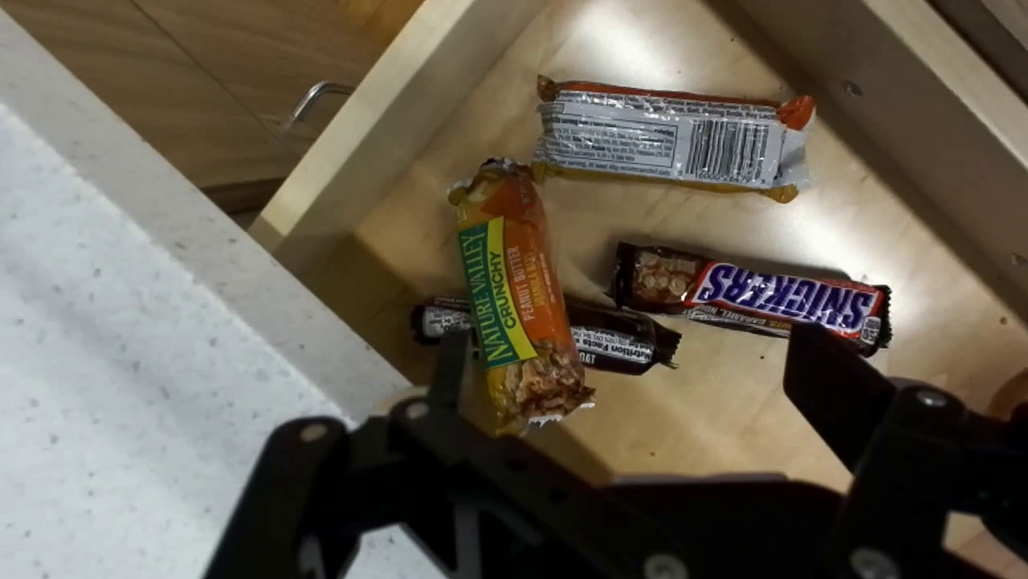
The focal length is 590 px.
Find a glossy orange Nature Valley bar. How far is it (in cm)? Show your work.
Pixel: (701, 141)
Endpoints: (543, 129), (804, 150)
Size in the image = √((804 − 543)² + (150 − 129)²) = 262 px
Real size ≈ 11.4 cm
Depth = focal length × real size / size in the image = 590 × 11.4 / 262 = 25.7 cm
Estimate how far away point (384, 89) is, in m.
0.21
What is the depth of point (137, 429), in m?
0.17
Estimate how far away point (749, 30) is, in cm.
26.3
